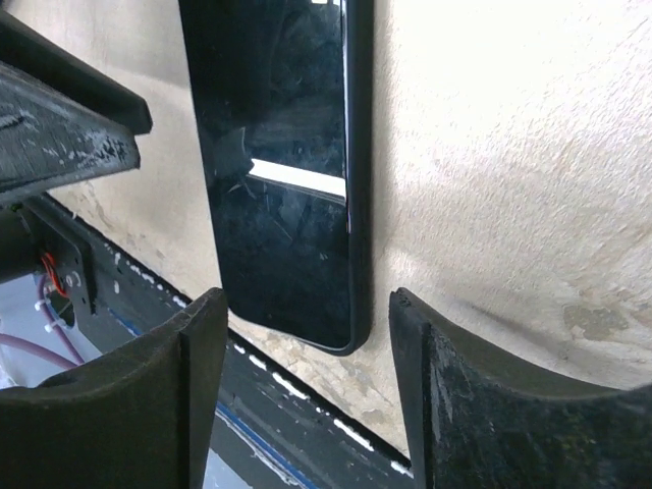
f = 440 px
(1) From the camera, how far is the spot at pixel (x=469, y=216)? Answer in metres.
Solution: It's about 0.142 m away.
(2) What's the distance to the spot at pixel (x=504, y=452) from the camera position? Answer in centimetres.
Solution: About 6.1 cm from the camera.
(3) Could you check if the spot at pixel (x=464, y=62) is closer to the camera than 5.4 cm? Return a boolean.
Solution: false
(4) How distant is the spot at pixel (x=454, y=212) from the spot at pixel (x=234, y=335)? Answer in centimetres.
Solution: Best guess: 16.0 cm.
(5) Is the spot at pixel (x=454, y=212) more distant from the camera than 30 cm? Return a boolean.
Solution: false
